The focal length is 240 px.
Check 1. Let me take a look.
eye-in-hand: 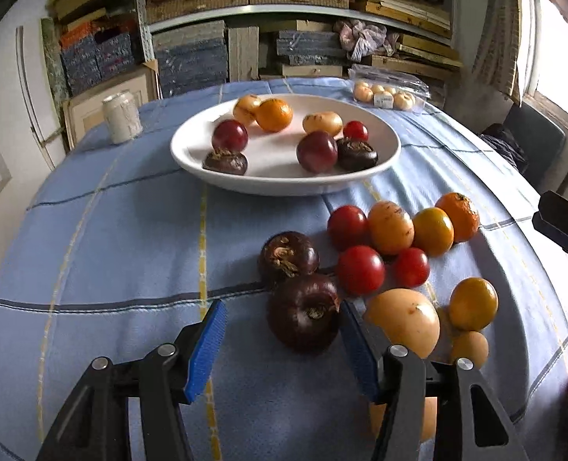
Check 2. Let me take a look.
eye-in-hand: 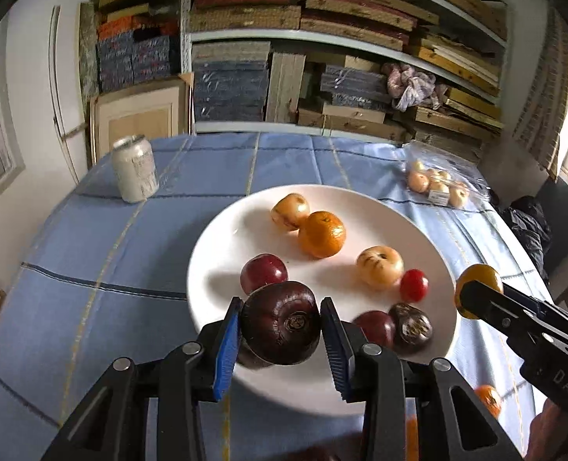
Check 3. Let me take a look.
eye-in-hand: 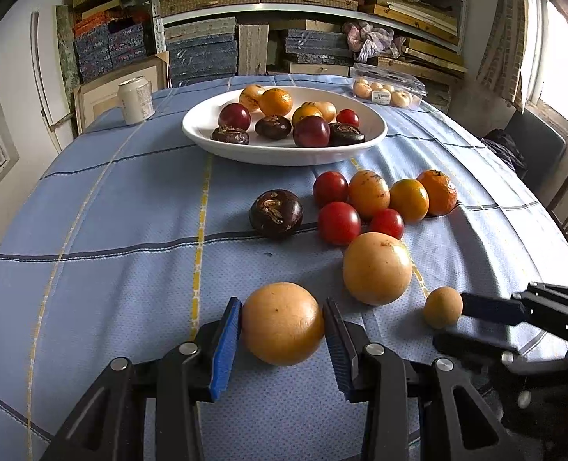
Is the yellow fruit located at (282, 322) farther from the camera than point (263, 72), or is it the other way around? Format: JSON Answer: {"estimate": "point (263, 72)"}
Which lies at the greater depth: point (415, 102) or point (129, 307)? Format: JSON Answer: {"estimate": "point (415, 102)"}
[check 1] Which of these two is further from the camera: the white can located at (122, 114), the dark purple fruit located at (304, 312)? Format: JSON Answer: {"estimate": "white can"}
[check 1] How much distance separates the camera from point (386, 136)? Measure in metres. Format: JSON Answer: {"estimate_m": 0.245}
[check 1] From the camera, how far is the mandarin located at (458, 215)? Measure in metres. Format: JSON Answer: {"estimate_m": 0.157}
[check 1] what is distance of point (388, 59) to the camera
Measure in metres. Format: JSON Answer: {"estimate_m": 0.979}
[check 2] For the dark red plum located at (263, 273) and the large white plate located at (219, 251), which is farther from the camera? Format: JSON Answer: {"estimate": "large white plate"}
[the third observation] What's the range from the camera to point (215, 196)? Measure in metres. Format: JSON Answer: {"estimate_m": 0.208}
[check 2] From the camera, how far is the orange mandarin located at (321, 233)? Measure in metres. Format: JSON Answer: {"estimate_m": 0.222}
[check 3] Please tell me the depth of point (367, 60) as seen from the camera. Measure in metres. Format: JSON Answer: {"estimate_m": 1.058}
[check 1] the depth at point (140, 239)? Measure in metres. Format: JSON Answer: {"estimate_m": 0.181}
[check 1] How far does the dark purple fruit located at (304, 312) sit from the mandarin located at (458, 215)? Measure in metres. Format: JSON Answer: {"estimate_m": 0.148}
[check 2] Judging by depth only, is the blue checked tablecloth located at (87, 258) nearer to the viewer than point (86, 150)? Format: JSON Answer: {"estimate": true}
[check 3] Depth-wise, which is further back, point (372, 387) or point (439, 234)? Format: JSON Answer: {"estimate": "point (439, 234)"}
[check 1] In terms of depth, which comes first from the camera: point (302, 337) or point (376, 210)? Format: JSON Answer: {"estimate": "point (302, 337)"}
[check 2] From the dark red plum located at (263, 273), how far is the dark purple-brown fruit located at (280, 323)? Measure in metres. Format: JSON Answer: {"estimate_m": 0.083}
